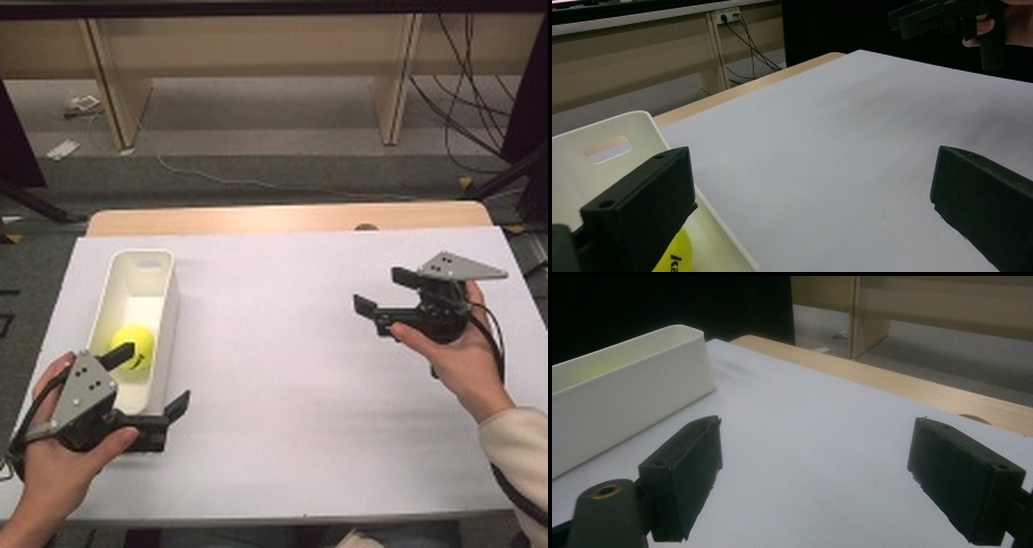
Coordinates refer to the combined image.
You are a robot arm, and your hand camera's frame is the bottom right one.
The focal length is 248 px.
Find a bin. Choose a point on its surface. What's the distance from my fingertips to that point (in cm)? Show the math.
Where the fingertips would meet: at (811, 426), depth ≈ 11.2 cm
Bin: at (632, 395), depth ≈ 31.5 cm
Forward = object depth − fingertip depth = 31.5 − 11.2 = 20.3 cm
Right of the fingertips ≈ -21.5 cm
Down from the fingertips ≈ -2.7 cm
Straight-line distance = √(forward² + right² + down²) = √(20.3² + (-21.5)² + (-2.7)²) = 29.7 cm
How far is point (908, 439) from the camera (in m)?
0.29
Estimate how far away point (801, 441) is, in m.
0.30
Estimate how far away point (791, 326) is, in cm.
151.0
